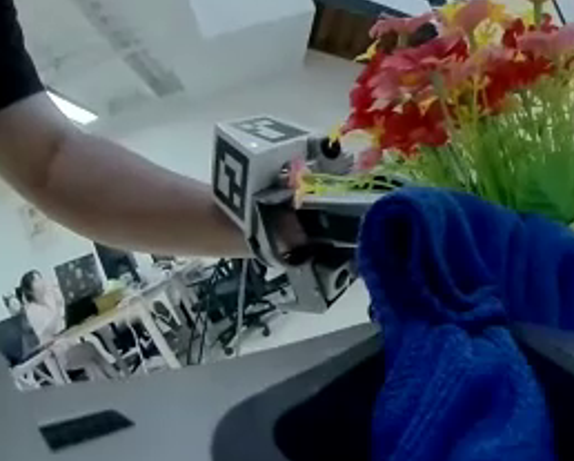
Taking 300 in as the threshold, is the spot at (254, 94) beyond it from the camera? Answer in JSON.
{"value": false}
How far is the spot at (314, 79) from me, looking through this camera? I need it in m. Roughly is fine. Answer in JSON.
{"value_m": 4.29}
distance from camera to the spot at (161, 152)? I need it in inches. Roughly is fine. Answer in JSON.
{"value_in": 167}
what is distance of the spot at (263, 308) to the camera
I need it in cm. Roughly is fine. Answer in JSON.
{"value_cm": 329}
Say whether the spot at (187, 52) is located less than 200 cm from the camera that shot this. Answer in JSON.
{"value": false}
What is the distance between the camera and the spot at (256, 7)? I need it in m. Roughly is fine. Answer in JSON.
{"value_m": 2.91}
